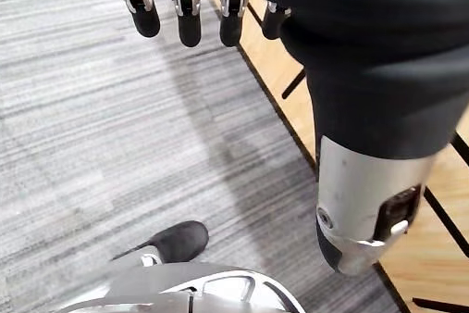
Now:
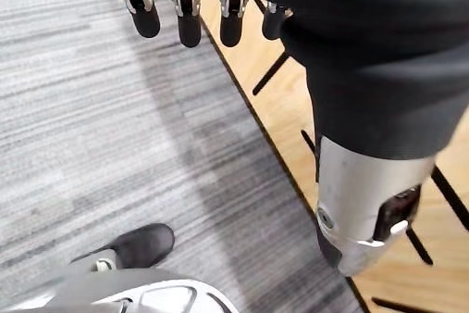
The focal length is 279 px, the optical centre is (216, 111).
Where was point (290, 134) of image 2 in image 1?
hidden
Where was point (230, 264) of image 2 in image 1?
[265, 265]
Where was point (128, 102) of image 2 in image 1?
[161, 107]
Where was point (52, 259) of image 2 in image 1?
[94, 256]
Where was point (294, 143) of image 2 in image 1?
hidden
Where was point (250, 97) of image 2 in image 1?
[279, 101]
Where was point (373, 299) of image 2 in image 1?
[414, 300]
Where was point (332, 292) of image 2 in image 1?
[370, 295]
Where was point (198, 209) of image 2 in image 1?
[230, 210]
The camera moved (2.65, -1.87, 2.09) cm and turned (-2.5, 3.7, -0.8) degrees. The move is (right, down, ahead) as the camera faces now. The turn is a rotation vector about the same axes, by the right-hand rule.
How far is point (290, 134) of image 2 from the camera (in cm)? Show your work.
Same point in image 1: hidden, so can't triangulate
Depth by eye ≈ 58.7 cm
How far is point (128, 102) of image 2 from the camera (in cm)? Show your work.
Same point in image 1: (161, 107)
Lens distortion: small
Without the rotation = (161, 107) rotated by (2.5, -3.7, 0.8) degrees = (142, 94)
Parallax in x = 142 - 128 = 14 px
Pixels from centre = 142 - 216 = -74 px
Depth = (focal length * move right - pixels from centre * move ahead) / parallax = (279 * 2.65 - (-74) * 2.09) / 14 = (739.35 - (-154.66)) / 14 = 894.01 / 14 = 63.9 cm
